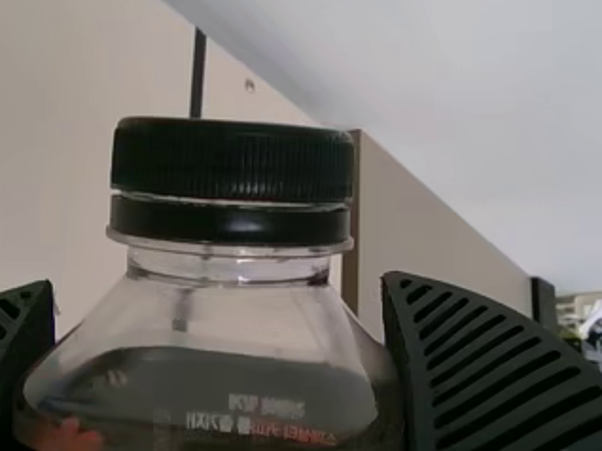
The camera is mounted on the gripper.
**Question:** How far does the black cap at (233, 163) lie from the point of view of this shot?
**Answer:** 10.1 cm.

**Question:** How far does point (233, 438) lie from the point of view of this shot?
**Answer:** 8.8 cm.

**Question:** How far does point (4, 222) lie from the point of view of this shot?
**Answer:** 49.3 cm.

**Question:** How far does point (245, 275) lie from the point of view of this shot?
**Answer:** 10.4 cm.

**Question:** How far does point (154, 391) lie from the point of view of this shot?
**Answer:** 9.3 cm.

